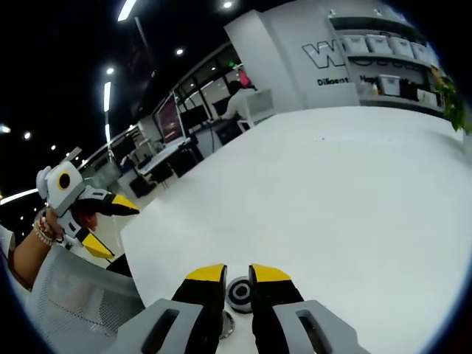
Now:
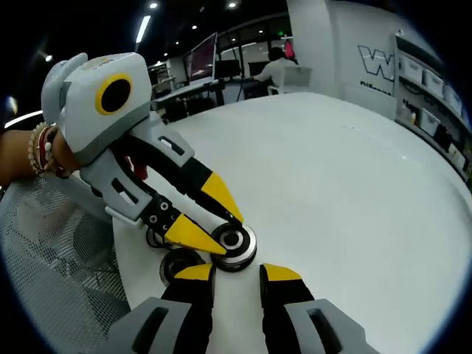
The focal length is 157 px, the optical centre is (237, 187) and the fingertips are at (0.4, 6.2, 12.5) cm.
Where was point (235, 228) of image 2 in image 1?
[242, 282]
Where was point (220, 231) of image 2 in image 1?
[231, 287]
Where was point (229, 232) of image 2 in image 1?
[239, 285]
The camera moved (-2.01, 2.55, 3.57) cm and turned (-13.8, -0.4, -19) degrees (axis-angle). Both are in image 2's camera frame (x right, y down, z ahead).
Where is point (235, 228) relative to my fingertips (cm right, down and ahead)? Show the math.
In image 1: (242, 282)
Lens distortion: too large to triangulate
Depth ≈ 13.5 cm
Right of the camera ≈ -0.2 cm
Down from the camera ≈ 3.7 cm
From the fingertips = (right, down, depth) - fingertips = (-0.2, 3.7, 13.5) - (0.4, 6.2, 12.5) = (-0.6, -2.5, 1.0) cm
Between the fingers? no
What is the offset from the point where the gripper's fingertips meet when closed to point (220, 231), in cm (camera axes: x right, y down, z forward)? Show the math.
In image 1: (231, 287)
Lens distortion: too large to triangulate
Depth ≈ 13.5 cm
Right of the camera ≈ -1.6 cm
Down from the camera ≈ 3.9 cm
From the fingertips = (right, down, depth) - fingertips = (-1.6, 3.9, 13.5) - (0.4, 6.2, 12.5) = (-2.0, -2.3, 1.0) cm
Between the fingers? no
